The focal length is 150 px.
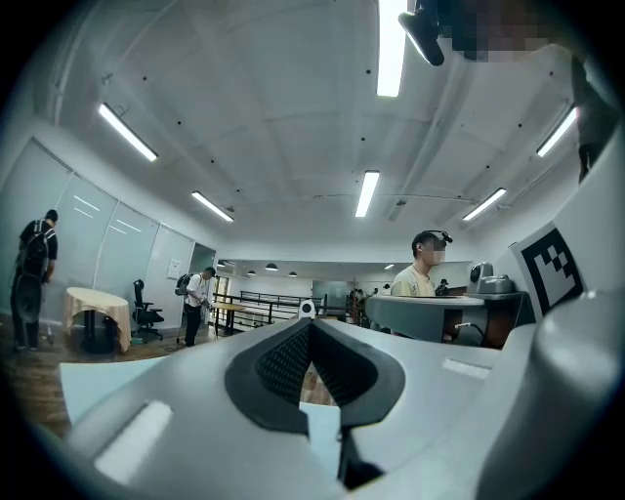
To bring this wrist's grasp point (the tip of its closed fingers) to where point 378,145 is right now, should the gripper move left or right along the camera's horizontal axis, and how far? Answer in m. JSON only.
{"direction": "right", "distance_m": 1.104}

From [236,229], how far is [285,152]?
320.7 cm

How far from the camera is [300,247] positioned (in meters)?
4.12

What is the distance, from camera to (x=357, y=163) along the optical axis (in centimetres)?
250.9

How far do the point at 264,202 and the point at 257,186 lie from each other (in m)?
0.70

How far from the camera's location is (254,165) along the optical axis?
2.69 meters

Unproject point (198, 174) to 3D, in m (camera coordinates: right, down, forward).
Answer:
(-2.570, -1.656, 2.627)

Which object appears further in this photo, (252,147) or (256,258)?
(256,258)

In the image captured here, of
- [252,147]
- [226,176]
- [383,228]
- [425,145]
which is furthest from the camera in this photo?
[383,228]

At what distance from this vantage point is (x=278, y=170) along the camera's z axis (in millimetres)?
2825

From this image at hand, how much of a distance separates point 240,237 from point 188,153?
2.87 m

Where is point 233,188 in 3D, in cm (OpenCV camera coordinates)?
(-202.2, -150.7, 337.1)

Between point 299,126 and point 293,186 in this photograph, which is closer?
point 299,126

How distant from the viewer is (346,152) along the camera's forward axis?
232.0cm

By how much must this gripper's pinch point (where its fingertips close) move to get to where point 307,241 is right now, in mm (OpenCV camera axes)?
(-165, -218, 4025)

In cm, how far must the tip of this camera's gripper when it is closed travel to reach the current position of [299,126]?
266.1

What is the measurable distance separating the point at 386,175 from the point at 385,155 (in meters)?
0.50

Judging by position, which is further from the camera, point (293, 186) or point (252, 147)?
point (293, 186)

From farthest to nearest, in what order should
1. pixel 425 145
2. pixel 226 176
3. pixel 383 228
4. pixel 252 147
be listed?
pixel 383 228, pixel 226 176, pixel 252 147, pixel 425 145

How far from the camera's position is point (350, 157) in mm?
2409

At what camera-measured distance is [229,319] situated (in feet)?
11.13

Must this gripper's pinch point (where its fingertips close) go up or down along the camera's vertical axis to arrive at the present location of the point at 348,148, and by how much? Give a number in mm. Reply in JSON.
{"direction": "up", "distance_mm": 1762}

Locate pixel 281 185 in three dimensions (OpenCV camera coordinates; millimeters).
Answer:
(-728, -1474, 3271)

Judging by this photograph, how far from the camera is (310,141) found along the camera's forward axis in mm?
2157

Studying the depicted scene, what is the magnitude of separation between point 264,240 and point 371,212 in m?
3.25

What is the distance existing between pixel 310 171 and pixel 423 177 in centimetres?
232.5

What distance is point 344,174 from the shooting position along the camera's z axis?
281.0 cm
